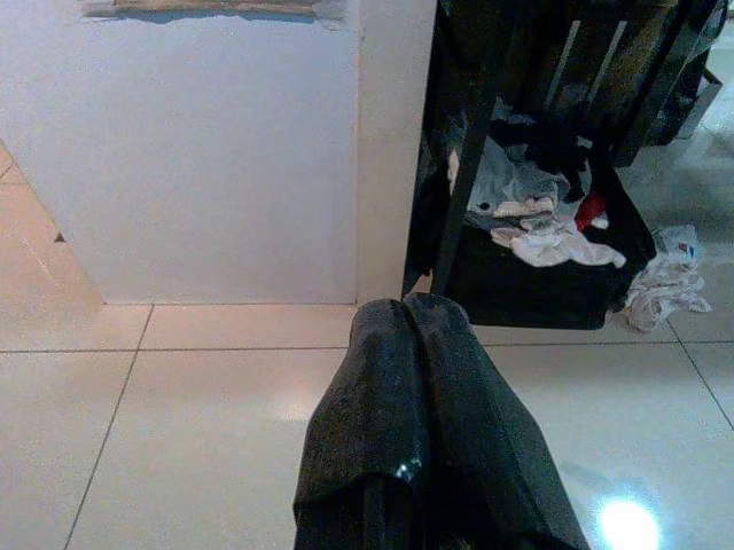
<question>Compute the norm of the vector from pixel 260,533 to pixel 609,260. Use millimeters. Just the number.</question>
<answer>699</answer>
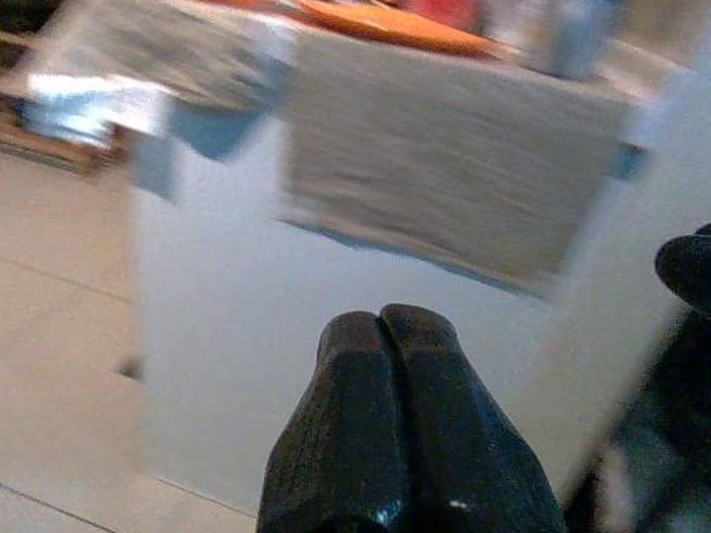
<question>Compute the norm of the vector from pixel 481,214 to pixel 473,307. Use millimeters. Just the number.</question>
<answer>109</answer>
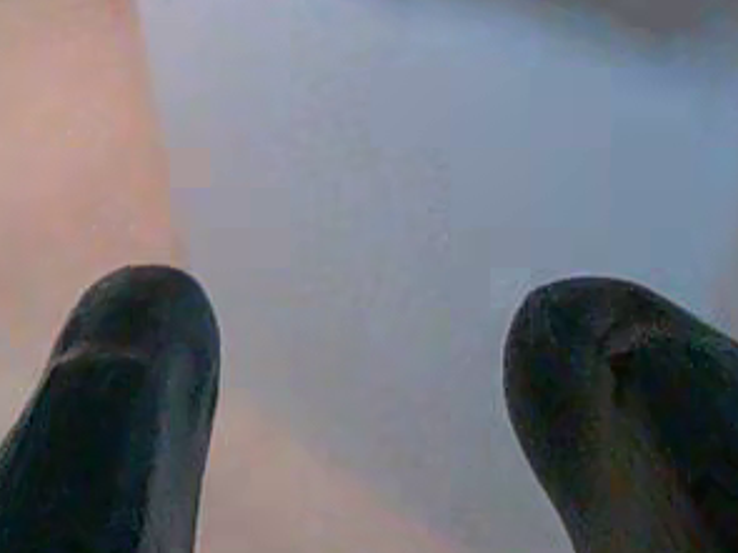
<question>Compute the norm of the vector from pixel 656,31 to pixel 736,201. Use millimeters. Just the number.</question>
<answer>100</answer>
